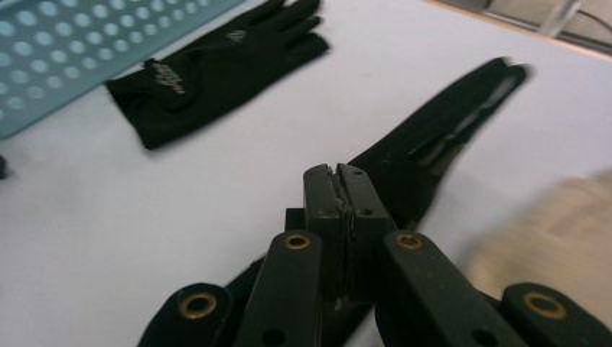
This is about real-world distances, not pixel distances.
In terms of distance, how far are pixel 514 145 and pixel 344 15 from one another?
20.0 centimetres

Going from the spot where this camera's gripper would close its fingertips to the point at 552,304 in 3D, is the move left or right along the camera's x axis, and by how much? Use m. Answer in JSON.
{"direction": "right", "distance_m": 0.036}

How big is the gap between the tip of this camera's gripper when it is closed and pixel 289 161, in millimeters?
113

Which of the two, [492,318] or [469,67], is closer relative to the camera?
[492,318]

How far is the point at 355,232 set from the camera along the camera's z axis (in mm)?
79

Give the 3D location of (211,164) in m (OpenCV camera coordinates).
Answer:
(-0.067, -0.006, 0.224)

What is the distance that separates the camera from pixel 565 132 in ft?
0.729

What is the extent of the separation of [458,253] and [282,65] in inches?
7.64

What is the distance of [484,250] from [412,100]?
5.08 inches

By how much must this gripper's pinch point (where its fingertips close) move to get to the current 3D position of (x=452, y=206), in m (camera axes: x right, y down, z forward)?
(0.084, 0.014, 0.084)

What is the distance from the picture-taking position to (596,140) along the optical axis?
216mm

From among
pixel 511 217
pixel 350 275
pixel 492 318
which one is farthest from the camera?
pixel 511 217

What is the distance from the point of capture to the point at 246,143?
0.232m

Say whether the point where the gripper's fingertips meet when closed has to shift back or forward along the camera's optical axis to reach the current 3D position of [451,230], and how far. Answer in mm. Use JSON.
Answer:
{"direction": "forward", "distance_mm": 76}

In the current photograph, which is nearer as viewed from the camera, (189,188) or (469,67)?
(189,188)

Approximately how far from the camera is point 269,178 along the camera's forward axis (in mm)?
216

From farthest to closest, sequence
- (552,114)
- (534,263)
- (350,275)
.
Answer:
(552,114)
(534,263)
(350,275)

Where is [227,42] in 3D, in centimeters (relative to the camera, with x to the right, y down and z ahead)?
(-6.9, -11.5, 27.6)

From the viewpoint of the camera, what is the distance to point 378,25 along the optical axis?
0.994 feet

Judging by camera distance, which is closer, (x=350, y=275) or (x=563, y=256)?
(x=350, y=275)

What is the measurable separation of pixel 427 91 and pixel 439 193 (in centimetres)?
9.4

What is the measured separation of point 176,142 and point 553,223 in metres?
0.251

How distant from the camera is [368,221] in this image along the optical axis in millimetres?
79

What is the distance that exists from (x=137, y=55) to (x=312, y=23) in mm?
164

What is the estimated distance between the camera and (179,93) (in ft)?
0.783

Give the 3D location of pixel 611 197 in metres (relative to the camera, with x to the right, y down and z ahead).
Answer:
(0.179, 0.014, 0.183)

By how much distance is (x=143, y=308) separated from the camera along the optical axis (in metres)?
0.174
